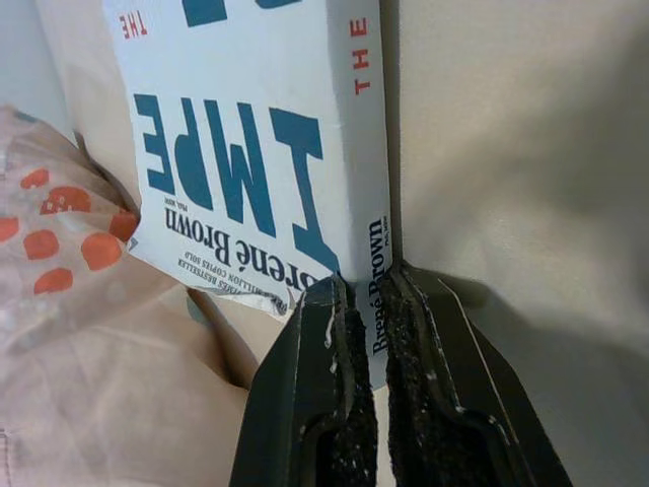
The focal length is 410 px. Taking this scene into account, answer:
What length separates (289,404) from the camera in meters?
0.06

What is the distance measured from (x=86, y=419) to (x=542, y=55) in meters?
0.23

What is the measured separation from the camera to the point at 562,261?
0.254 feet

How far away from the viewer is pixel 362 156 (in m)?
0.09

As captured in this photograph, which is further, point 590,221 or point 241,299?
point 241,299

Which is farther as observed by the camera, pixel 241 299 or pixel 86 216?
pixel 86 216

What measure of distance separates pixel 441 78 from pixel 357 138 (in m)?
0.02

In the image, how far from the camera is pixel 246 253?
13.7 cm

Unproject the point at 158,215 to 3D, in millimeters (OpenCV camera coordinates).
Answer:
(-74, -12, 180)

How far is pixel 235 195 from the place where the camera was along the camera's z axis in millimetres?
130

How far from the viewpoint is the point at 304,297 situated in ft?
0.28

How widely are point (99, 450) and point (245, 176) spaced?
148 millimetres

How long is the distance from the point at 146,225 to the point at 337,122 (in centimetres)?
14.8

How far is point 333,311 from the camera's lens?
0.08 metres

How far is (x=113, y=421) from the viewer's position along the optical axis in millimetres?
192

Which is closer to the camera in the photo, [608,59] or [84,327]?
[608,59]

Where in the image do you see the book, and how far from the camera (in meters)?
[255, 142], 0.112 meters

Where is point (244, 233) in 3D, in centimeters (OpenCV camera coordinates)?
(-2.7, -0.3, 13.4)
